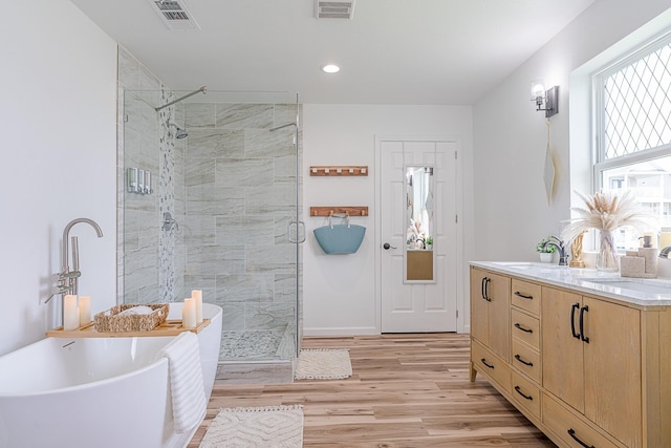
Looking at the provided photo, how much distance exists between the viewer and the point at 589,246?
2576 millimetres

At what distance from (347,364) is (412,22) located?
2603 mm

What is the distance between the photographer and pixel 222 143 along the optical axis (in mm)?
3588

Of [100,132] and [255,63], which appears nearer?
[100,132]

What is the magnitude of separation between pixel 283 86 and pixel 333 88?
0.47 meters

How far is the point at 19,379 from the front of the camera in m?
1.66

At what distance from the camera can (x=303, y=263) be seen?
423 cm

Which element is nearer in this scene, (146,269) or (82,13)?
(82,13)

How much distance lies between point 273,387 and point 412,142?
2.82 metres

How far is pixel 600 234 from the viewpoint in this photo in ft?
7.38

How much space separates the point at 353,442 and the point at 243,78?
293 centimetres

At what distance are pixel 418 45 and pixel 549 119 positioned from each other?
107 cm

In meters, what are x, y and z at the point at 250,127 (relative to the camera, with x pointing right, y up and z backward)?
(-0.77, 0.87, -3.56)

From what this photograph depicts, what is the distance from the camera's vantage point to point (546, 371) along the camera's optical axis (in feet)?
6.51

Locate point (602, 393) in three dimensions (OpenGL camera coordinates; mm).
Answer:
(1067, -679, -1583)

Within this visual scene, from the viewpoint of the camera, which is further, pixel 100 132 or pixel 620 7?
pixel 100 132

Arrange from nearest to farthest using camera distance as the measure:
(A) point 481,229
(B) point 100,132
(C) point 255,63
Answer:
1. (B) point 100,132
2. (C) point 255,63
3. (A) point 481,229

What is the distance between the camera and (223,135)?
3.58 meters

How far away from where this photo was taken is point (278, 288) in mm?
3631

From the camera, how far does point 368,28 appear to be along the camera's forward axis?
2.60m

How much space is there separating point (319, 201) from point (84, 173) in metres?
2.24

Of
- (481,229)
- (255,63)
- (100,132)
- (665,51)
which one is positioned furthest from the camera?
(481,229)

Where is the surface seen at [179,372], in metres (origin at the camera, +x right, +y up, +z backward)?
(-0.63, -0.60, -1.59)
